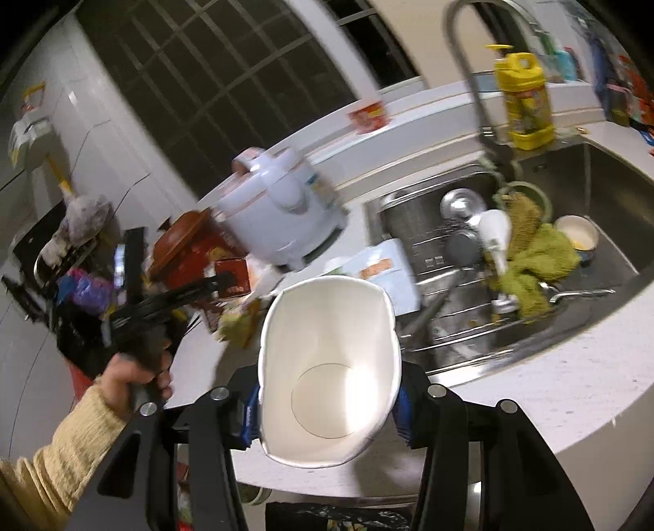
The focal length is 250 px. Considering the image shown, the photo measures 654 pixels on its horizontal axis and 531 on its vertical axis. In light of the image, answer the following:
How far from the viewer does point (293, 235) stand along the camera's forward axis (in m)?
0.43

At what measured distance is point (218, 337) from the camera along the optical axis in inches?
16.37

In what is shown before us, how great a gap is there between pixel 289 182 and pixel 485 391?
1.289 ft

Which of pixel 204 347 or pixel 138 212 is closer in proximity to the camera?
pixel 204 347

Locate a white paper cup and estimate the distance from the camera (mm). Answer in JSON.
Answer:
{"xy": [329, 380], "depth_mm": 119}

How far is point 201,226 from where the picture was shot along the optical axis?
513 mm

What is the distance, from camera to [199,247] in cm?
50.9

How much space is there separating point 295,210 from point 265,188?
0.06 meters

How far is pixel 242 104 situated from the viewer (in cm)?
66.5

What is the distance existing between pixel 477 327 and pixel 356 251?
0.777ft

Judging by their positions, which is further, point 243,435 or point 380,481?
point 380,481

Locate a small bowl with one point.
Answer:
(576, 241)

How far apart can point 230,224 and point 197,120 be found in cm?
62.7

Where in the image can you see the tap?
[471, 80]

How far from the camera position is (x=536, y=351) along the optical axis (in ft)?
0.55

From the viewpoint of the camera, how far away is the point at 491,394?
172 millimetres

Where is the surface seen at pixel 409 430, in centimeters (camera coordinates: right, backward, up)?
(2.6, -7.0, -4.9)

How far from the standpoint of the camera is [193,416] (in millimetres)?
64

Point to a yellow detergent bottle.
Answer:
[525,102]

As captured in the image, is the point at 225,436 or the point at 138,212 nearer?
the point at 225,436

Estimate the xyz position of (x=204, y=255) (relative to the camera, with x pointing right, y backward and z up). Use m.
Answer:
(-0.282, -0.518, 0.064)
